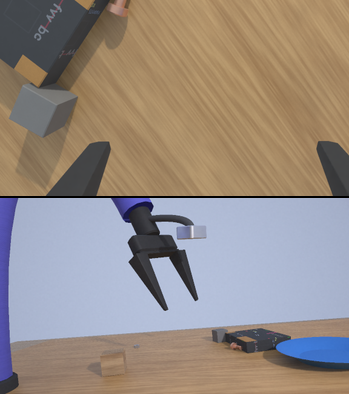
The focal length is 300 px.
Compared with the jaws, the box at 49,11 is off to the left.
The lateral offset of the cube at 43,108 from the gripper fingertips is 12.2 cm to the left.
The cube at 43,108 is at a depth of 21.9 cm.
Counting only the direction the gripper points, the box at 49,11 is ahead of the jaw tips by 11.1 cm.
